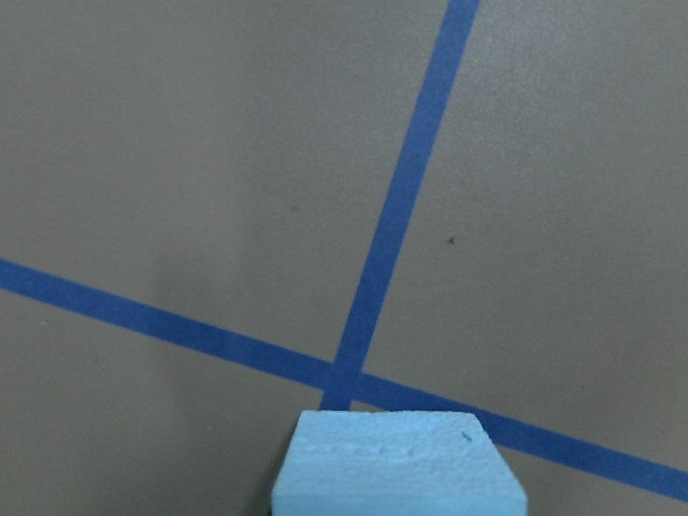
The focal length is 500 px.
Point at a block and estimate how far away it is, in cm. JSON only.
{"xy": [414, 462], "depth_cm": 12.5}
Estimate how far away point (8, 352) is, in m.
0.172
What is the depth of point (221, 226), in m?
0.172
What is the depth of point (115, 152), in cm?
17.2
